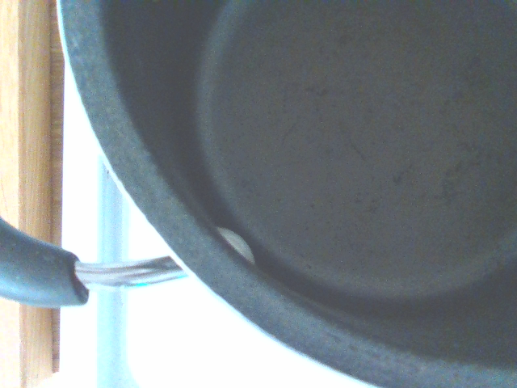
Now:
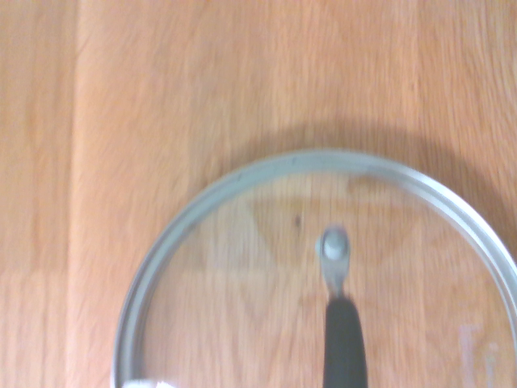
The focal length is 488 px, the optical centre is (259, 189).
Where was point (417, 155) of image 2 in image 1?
out of view
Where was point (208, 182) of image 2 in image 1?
out of view
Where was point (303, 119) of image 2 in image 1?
out of view
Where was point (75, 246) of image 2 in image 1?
out of view
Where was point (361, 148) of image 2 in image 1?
out of view
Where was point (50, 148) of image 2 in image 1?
out of view
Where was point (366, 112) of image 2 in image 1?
out of view
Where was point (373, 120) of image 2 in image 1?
out of view
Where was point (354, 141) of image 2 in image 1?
out of view
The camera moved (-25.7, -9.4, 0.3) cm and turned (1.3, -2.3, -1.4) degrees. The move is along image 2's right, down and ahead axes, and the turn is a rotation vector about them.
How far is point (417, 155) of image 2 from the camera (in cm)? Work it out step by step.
In image 1: out of view, so can't triangulate
Depth ≈ 21.4 cm
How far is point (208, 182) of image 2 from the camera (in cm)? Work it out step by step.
In image 1: out of view, so can't triangulate
Depth ≈ 21.7 cm
